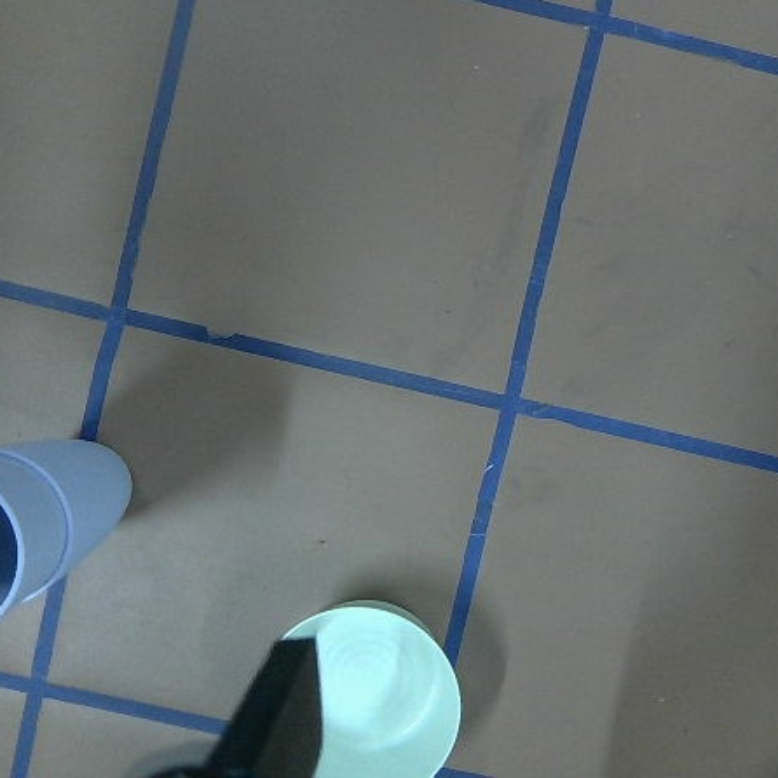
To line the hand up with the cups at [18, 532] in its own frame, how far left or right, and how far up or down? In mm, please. left by 224 millimeters, down by 40 millimeters
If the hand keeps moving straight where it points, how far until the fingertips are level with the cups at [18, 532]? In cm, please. roughly 19.1 centimeters
